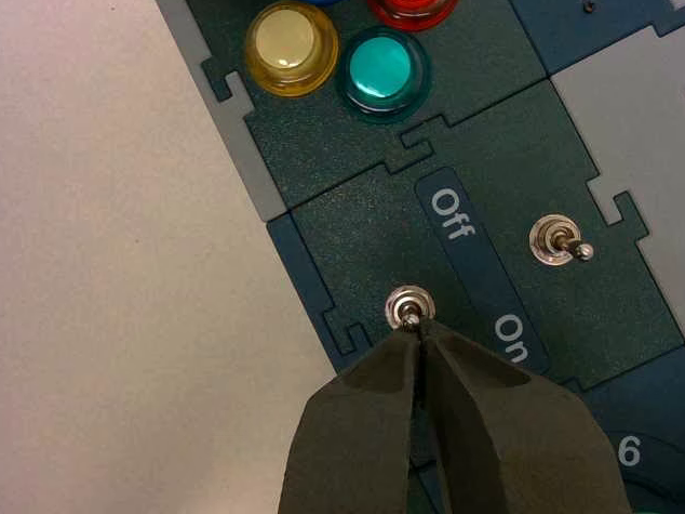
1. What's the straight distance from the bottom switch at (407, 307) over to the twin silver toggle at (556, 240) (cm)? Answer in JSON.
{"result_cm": 5.3}
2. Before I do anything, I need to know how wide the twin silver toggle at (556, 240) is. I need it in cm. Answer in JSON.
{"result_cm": 1.6}
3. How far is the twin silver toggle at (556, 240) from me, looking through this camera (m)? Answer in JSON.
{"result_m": 0.148}
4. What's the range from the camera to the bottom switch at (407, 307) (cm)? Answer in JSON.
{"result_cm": 15.7}
